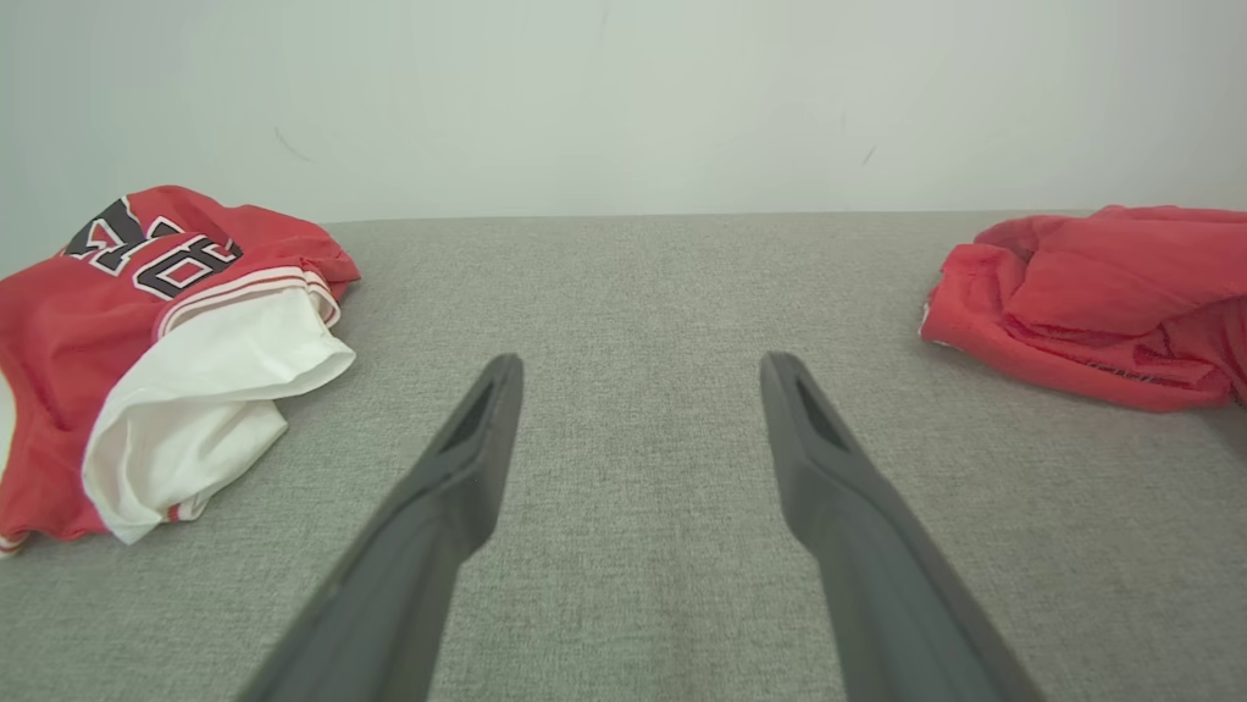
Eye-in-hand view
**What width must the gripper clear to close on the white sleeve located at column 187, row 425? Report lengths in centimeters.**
~6.2 cm.

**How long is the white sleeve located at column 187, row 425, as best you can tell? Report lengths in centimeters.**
~12.2 cm.

